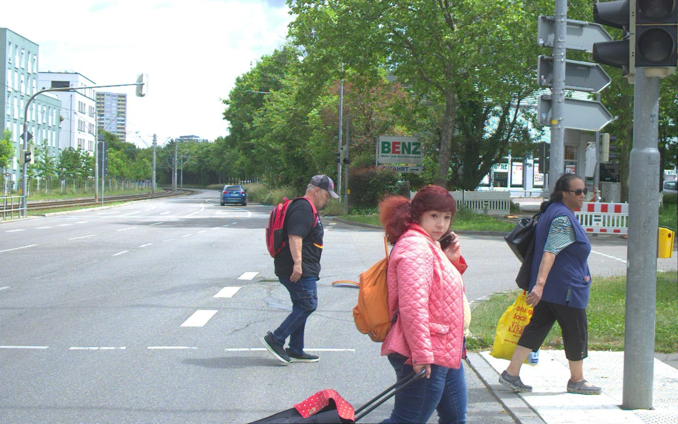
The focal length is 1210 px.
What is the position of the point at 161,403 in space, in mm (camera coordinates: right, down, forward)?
(-1223, 1362, 8466)

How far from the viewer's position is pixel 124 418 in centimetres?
790

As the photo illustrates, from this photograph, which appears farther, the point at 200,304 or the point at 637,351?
the point at 200,304

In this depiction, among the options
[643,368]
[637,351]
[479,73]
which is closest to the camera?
[643,368]

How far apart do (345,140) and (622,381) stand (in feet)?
166

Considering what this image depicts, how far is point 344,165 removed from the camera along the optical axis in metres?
59.2

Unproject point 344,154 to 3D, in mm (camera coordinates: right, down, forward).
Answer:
(384, -2583, 59124)

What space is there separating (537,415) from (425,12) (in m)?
39.7

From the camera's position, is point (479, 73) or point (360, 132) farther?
point (360, 132)

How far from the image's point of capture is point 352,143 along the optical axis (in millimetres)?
58390

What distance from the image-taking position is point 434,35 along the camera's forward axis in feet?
156

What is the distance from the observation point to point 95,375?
9583mm

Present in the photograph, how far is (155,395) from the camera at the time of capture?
29.0ft

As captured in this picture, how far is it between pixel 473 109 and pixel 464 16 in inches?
321

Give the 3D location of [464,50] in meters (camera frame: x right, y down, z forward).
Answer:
(4.65, -5.70, 44.16)

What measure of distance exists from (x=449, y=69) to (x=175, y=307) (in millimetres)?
31771

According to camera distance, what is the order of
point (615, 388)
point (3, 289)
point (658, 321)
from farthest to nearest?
point (3, 289), point (658, 321), point (615, 388)

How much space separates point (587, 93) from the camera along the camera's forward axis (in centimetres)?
1432

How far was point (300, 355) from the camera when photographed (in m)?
10.3

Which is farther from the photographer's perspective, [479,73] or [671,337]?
[479,73]

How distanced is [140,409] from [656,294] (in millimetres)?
9339

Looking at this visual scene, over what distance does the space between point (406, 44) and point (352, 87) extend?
10.7 m

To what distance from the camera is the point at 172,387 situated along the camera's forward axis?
9193mm
